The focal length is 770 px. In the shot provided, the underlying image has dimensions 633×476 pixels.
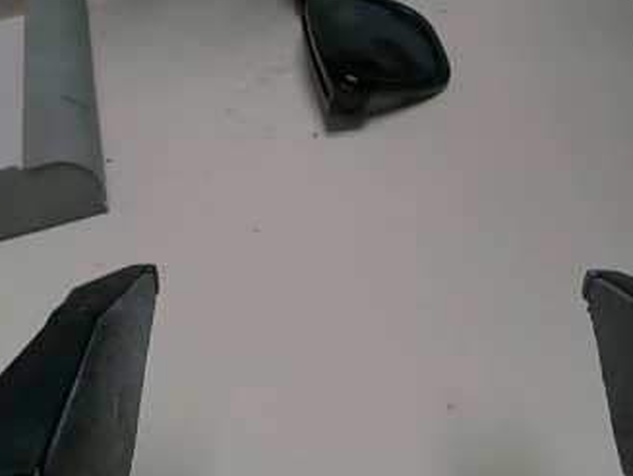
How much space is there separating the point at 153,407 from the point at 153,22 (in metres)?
0.194

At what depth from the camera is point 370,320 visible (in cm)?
21.0

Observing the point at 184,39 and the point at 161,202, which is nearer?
the point at 161,202

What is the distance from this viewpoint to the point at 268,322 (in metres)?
0.214

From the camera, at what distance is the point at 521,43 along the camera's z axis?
285 mm

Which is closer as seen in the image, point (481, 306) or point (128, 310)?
point (128, 310)

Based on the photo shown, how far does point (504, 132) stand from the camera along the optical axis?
0.253 metres

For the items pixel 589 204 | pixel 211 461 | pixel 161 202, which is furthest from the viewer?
pixel 161 202

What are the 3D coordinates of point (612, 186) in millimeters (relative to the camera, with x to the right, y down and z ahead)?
(89, -16, 230)

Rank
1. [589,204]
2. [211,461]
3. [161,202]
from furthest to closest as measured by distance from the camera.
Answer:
[161,202]
[589,204]
[211,461]

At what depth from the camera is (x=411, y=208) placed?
236 mm

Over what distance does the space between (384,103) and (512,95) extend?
44mm

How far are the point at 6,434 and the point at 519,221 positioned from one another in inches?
6.94

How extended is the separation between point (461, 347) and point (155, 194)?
11.6 cm

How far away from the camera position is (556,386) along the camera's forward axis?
7.48 inches

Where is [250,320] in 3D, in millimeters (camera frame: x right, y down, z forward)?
(-19, 23, 216)

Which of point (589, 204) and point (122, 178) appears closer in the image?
point (589, 204)

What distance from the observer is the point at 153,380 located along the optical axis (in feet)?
0.678

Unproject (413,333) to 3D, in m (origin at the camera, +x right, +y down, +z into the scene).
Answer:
(0.026, 0.025, 0.206)

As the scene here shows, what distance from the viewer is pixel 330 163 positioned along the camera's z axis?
0.836 ft

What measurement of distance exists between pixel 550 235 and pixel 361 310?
2.35 inches

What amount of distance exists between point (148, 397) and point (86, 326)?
0.372 feet

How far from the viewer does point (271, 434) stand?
0.191 meters
